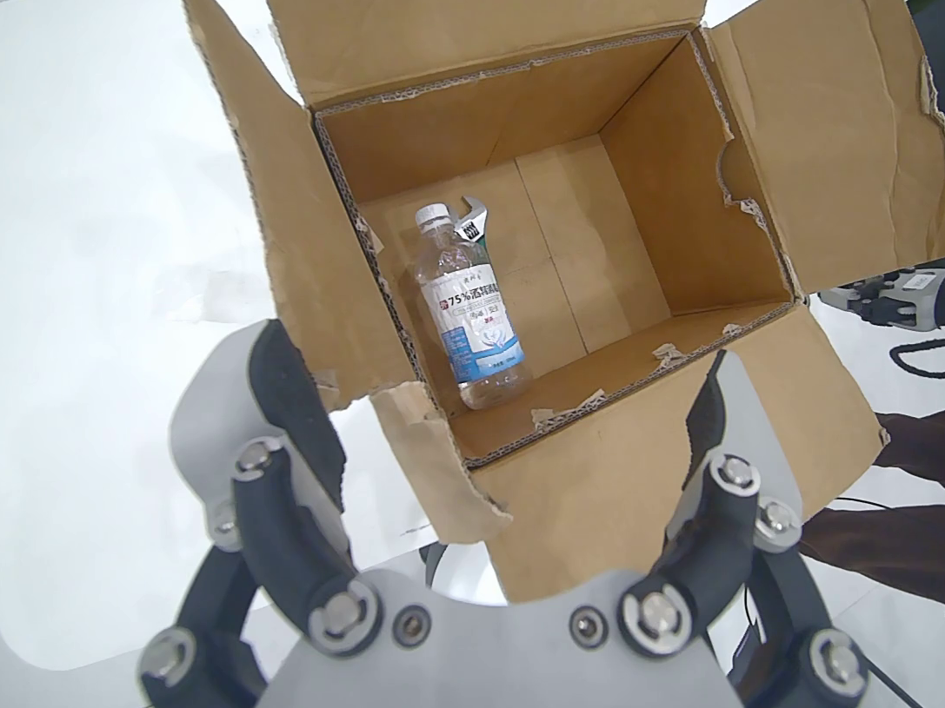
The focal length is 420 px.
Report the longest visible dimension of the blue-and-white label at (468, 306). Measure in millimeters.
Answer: 90
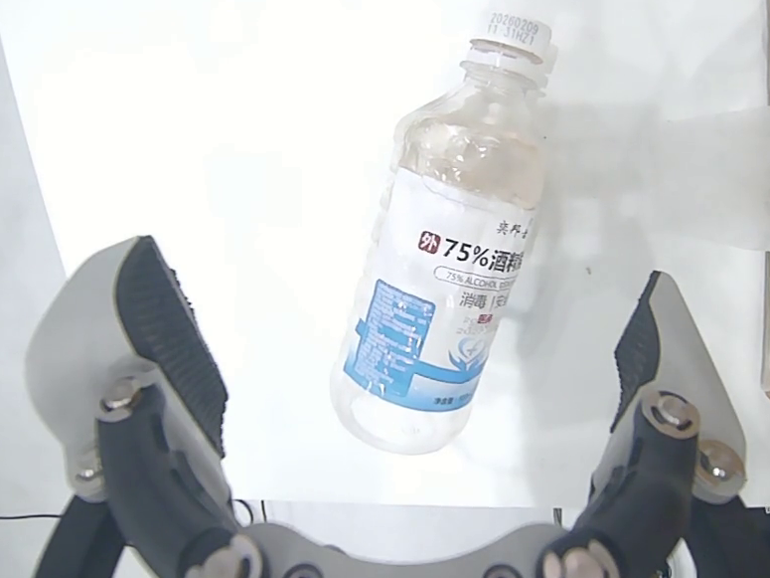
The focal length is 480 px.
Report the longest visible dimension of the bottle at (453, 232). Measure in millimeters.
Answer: 173
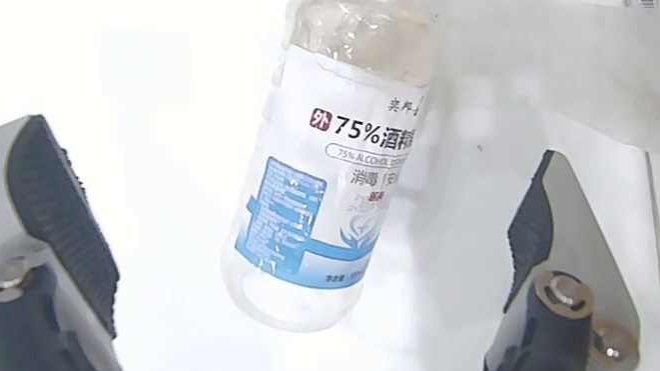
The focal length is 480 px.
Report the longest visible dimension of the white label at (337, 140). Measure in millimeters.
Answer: 87
